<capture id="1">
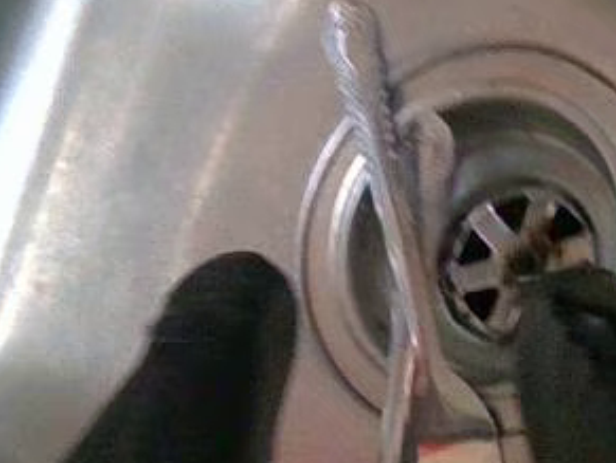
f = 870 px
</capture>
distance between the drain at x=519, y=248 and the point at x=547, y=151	0.027 m.
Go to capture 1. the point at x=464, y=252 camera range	0.236 m.
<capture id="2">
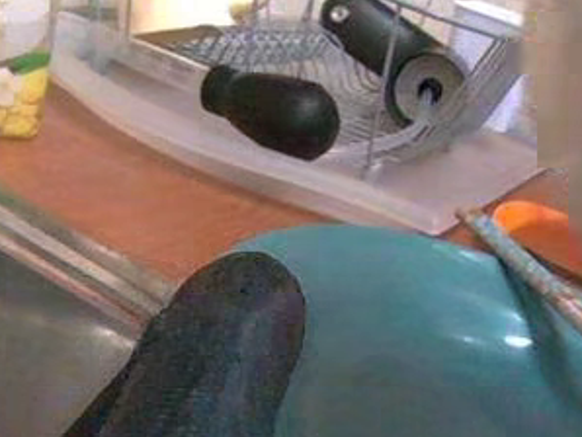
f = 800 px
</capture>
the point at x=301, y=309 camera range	0.101 m.
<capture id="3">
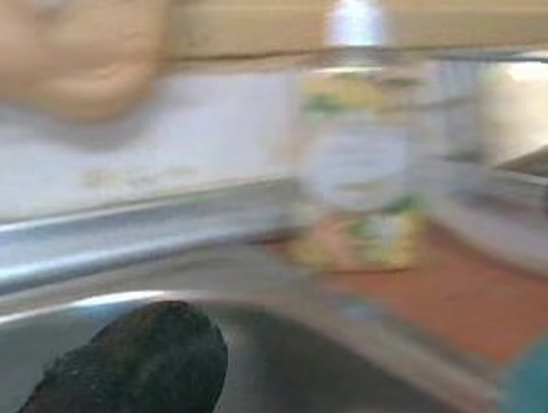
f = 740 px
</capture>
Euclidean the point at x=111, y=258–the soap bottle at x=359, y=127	0.169 m.
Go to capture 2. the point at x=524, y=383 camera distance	0.205 m.
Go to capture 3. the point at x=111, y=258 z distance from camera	0.463 m.
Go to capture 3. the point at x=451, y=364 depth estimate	0.321 m.
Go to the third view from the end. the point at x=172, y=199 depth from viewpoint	0.287 m.
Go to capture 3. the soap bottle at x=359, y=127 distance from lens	0.425 m.
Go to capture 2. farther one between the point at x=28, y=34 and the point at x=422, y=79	The point at x=422, y=79.
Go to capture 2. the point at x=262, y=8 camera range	0.543 m.
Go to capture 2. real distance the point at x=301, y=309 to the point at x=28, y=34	0.344 m.
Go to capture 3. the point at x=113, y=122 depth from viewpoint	0.494 m.
